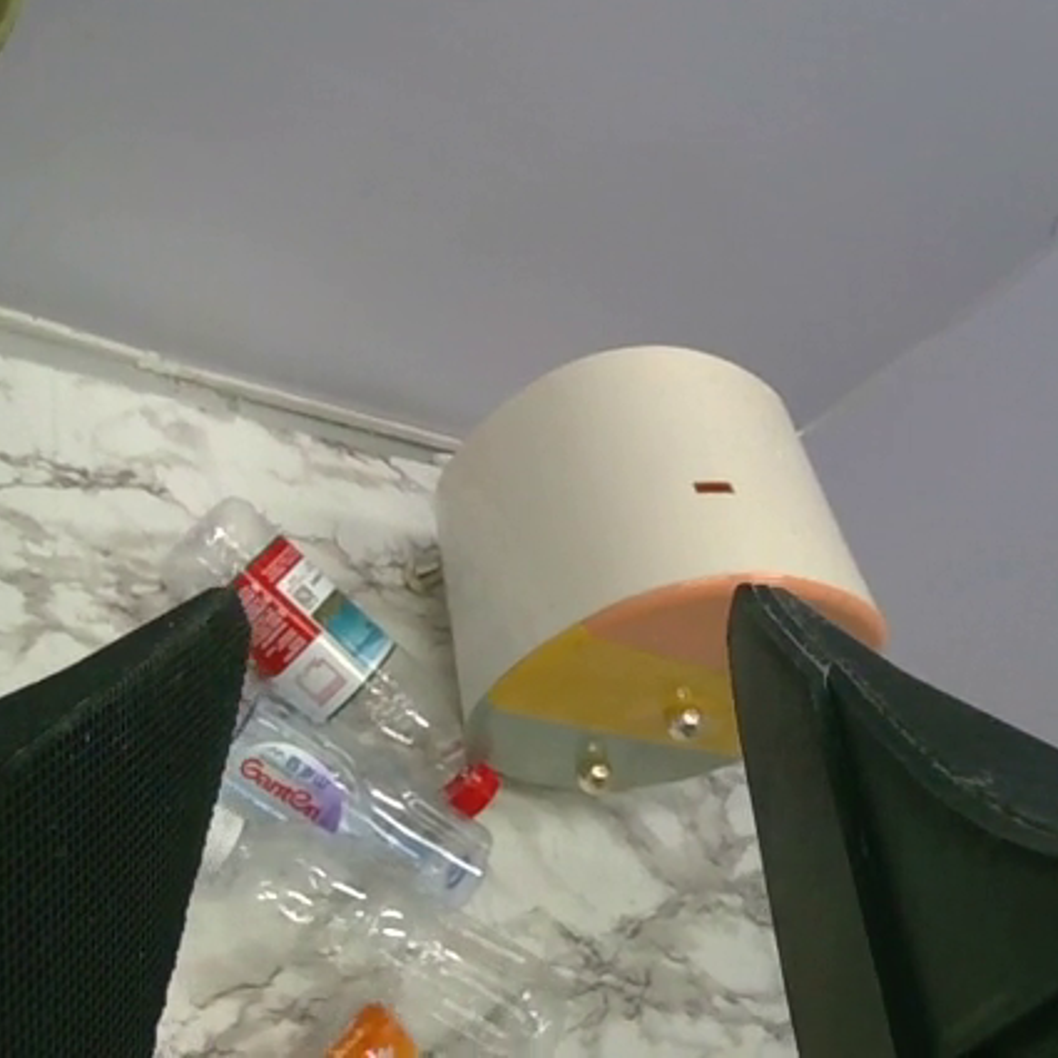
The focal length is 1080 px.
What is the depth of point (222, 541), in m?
0.585
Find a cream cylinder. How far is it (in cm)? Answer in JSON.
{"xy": [633, 499], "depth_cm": 56.3}
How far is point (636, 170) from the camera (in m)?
0.683
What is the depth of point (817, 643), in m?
0.119
